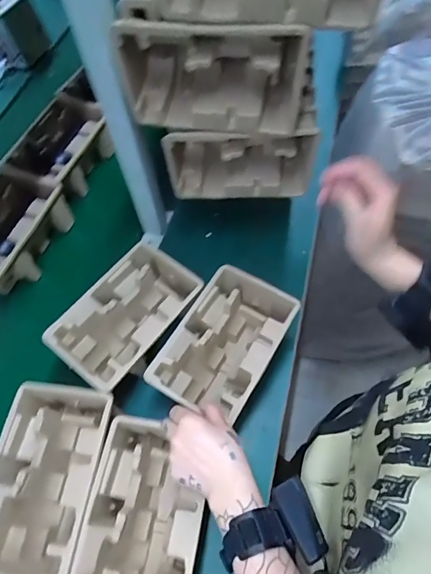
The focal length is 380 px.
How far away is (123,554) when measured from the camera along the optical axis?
0.49m

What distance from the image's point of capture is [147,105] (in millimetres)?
524

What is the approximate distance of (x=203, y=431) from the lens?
0.44 meters

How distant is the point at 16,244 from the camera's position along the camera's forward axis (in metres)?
0.67

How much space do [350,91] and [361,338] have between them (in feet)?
2.28

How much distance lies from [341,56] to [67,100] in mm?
639

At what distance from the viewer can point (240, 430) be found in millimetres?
616

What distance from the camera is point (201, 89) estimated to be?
1.775 ft

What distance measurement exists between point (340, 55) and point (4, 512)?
3.562 ft

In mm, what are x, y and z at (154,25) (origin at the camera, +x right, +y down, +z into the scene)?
(-66, -287, 414)

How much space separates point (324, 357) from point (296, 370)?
0.17 meters

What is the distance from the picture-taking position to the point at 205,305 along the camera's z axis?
0.60 metres

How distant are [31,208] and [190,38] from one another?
0.45 meters

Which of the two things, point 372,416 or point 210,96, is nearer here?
point 372,416

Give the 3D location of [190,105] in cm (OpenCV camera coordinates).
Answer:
(-3.4, -24.8, 51.5)

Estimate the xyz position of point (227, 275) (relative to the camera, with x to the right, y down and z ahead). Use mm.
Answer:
(20, -19, 625)

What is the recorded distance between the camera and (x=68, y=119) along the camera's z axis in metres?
0.82

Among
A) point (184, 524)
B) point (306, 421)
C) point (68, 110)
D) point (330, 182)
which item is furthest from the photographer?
point (306, 421)

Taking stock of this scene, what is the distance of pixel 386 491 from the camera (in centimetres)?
24.5

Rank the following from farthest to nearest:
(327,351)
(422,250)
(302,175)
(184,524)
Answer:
(327,351) → (422,250) → (302,175) → (184,524)

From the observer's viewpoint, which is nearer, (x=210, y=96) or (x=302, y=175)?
(x=210, y=96)

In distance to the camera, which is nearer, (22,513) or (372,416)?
(372,416)

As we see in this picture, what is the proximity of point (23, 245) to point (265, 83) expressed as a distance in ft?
1.60
